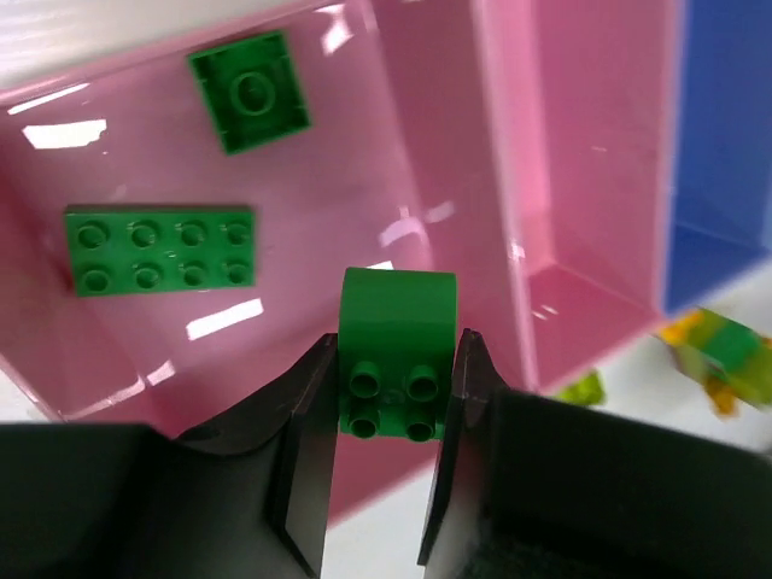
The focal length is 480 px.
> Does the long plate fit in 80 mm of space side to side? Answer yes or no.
yes
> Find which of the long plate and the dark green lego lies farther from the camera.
the long plate
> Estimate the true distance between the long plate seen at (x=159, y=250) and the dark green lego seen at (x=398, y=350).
~101 mm
